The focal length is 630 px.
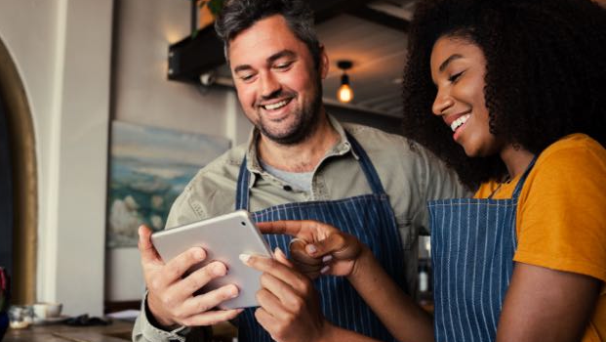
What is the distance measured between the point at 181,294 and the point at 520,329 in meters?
0.62

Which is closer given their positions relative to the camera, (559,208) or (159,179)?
(559,208)

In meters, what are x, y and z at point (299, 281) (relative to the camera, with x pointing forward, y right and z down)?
(1.07, -0.01, 0.19)

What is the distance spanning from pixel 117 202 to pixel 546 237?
4166mm

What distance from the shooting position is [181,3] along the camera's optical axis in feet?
17.7

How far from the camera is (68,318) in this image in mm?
2933

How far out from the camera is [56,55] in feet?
14.8

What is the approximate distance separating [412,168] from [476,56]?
584 mm

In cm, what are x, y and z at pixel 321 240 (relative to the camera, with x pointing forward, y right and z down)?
(136, 4, 15)

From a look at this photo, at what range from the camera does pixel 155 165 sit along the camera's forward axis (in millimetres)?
5008

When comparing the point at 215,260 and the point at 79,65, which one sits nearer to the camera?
the point at 215,260

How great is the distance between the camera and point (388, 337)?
5.45 ft

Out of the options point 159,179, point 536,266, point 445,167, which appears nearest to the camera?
point 536,266

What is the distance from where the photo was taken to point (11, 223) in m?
4.12

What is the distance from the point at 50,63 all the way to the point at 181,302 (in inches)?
149

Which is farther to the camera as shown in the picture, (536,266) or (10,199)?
(10,199)

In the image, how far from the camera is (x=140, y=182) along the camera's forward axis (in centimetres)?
490

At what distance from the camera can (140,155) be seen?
492 centimetres

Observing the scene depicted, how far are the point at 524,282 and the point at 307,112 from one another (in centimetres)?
92

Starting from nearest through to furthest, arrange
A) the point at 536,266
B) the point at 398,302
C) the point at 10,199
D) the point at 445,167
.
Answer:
the point at 536,266
the point at 398,302
the point at 445,167
the point at 10,199

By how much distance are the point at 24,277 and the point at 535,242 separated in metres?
4.04

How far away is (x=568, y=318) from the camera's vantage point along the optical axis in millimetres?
1002

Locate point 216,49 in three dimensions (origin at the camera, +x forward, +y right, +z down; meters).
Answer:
(4.61, -0.64, -0.89)
